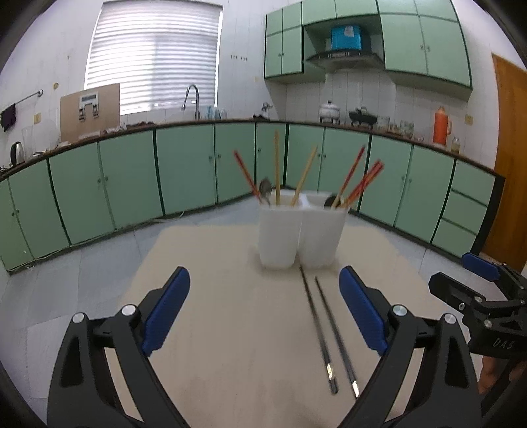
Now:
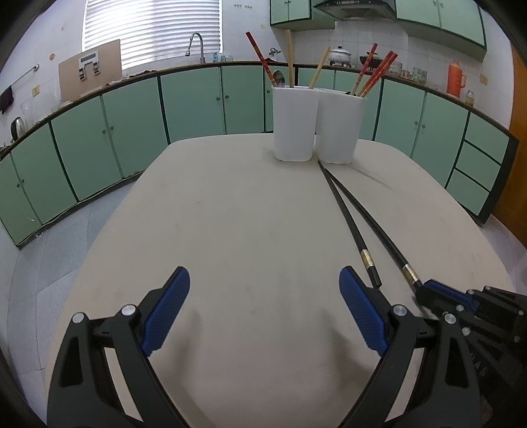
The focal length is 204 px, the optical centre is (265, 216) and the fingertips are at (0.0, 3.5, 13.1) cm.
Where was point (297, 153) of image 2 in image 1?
[280, 261]
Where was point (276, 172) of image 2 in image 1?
[259, 282]
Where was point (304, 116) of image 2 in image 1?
[288, 231]
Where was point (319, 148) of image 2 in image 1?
[302, 251]
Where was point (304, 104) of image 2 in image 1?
[287, 223]
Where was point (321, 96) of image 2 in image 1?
[304, 215]
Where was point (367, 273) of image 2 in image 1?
[329, 383]
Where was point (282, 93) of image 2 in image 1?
[267, 213]
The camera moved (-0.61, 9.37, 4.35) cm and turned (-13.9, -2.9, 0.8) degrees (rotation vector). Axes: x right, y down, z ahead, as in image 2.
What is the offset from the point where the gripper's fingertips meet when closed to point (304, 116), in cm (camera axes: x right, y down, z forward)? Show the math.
Same point in image 1: (288, 231)
Lens distortion: too large to triangulate
Depth ≈ 27.5 cm
Right of the camera ≈ 6.0 cm
Down from the camera ≈ -15.1 cm
From the fingertips = (right, down, depth) − fingertips = (6.0, -15.1, 27.5) − (0.0, 3.5, 13.1) = (6.0, -18.6, 14.4) cm
If I closed now, would that point be between the fingertips? no
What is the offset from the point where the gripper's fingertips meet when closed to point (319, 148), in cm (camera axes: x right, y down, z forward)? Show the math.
Same point in image 1: (302, 251)
Lens distortion: too large to triangulate
Depth ≈ 32.1 cm
Right of the camera ≈ 9.2 cm
Down from the camera ≈ -11.5 cm
From the fingertips = (right, down, depth) − fingertips = (9.2, -11.5, 32.1) − (0.0, 3.5, 13.1) = (9.2, -15.0, 19.0) cm
If I closed now, would that point be between the fingertips? no
